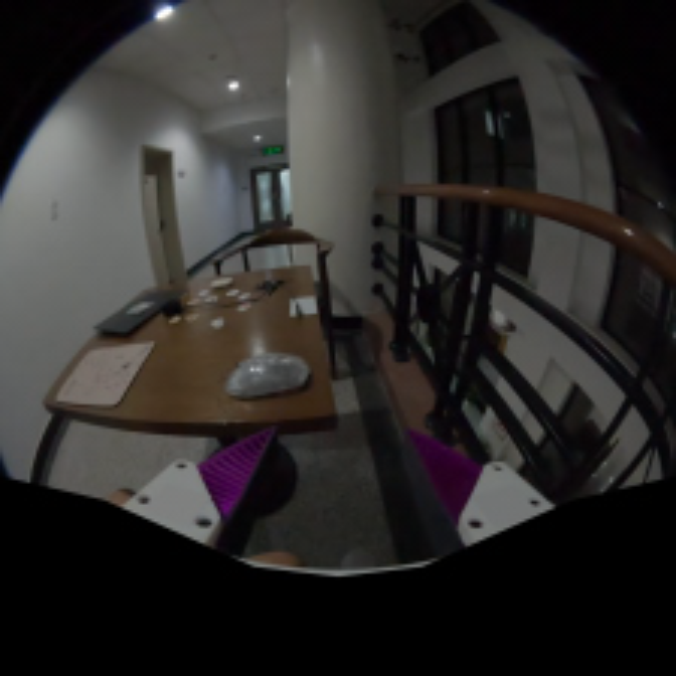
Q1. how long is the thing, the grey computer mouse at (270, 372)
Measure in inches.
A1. My estimate is 4.9in.

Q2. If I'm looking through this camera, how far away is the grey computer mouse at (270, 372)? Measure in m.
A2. Approximately 0.376m.

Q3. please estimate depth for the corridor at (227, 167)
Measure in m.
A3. About 4.884m from the camera.

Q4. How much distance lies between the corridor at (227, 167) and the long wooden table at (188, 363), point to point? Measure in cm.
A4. Around 647.5cm, point to point.

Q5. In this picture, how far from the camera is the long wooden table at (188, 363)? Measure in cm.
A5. The camera is 42.7cm from the long wooden table at (188, 363).

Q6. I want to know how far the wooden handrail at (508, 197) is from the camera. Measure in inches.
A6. Estimated at 15.0in.

